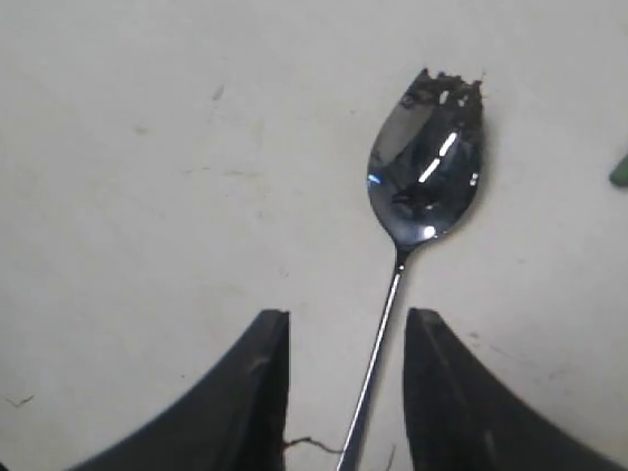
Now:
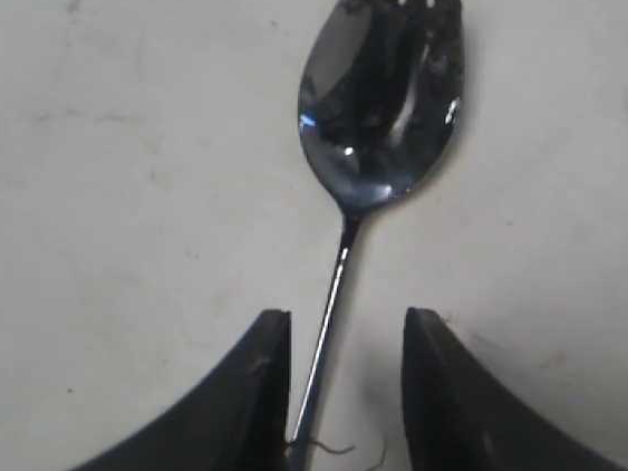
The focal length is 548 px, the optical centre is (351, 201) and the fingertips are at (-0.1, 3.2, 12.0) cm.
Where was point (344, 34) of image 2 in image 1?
[402, 122]
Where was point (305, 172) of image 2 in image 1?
[370, 216]
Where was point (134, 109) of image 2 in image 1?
[250, 167]
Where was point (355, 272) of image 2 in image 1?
[404, 294]
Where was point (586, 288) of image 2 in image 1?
[581, 314]
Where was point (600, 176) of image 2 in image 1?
[589, 229]
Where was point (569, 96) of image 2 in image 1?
[563, 170]
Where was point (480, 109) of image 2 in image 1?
[499, 178]
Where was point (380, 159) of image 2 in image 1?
[425, 208]
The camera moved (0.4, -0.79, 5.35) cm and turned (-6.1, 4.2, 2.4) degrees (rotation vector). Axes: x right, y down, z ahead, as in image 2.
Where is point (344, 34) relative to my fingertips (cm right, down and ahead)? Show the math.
Same point in image 1: (402, 122)
Lens distortion: small
Without the rotation = (402, 122) rotated by (6.1, -4.2, -2.4) degrees = (358, 60)
Disparity in y = 60 - 34 = 26 px
Pixels from centre = 60 - 201 = -141 px
Depth = (focal length × move down - pixels from centre × move ahead) / disparity = (548 × (-0.79) - (-141) × 5.35) / 26 = (-432.92 - (-754.35)) / 26 = 321.43 / 26 = 12.4 cm
Right of the camera = (x - centre x) × depth / focal length = (344 - 351) × 12.4 / 548 = -0.2 cm
Down from the camera = (y - centre y) × depth / focal length = (34 - 201) × 12.4 / 548 = -3.8 cm
From the fingertips = (right, down, depth) - fingertips = (-0.2, -3.8, 12.4) - (-0.1, 3.2, 12.0) = (-0.1, -7.0, 0.4) cm
Between the fingers? no
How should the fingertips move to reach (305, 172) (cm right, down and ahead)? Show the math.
Same point in image 1: (370, 216)
Lens distortion: small
Without the rotation = (370, 216) rotated by (6.1, -4.2, -2.4) degrees = (329, 158)
Disparity in x = 329 - 305 = 24 px
Pixels from centre = 329 - 351 = -22 px
Depth = (focal length × move right - pixels from centre × move ahead) / disparity = (548 × 0.4 - (-22) × 5.35) / 24 = (219.2 - (-117.7)) / 24 = 336.9 / 24 = 14.0 cm
Right of the camera = (x - centre x) × depth / focal length = (305 - 351) × 14.0 / 548 = -1.2 cm
Down from the camera = (y - centre y) × depth / focal length = (172 - 201) × 14.0 / 548 = -0.7 cm
From the fingertips = (right, down, depth) - fingertips = (-1.2, -0.7, 14.0) - (-0.1, 3.2, 12.0) = (-1.1, -3.9, 2.0) cm
Between the fingers? no
